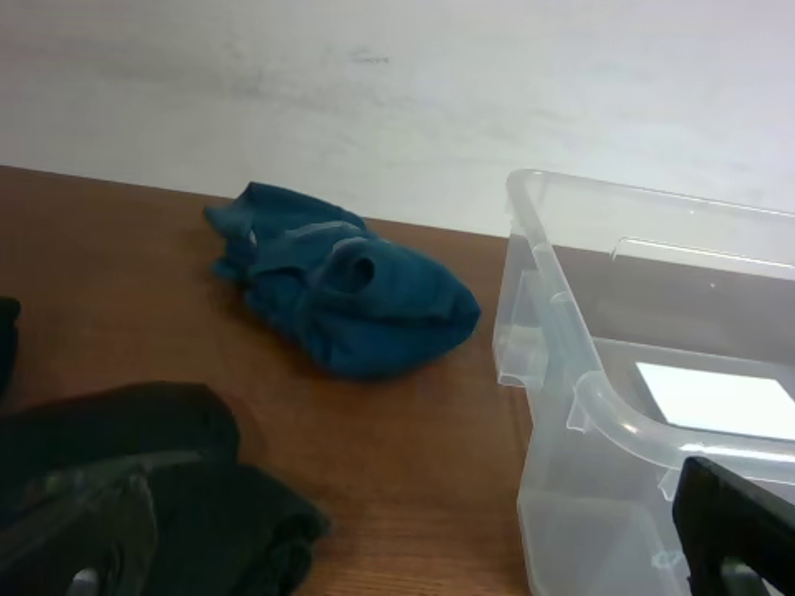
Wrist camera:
### Sliding the container at pixel [721, 330] straight sideways out of the frame, which way is the longer trip, right or left?
left

### If I poke the container at pixel [721, 330] on its left side, will it slide toward the centre of the photo?
no

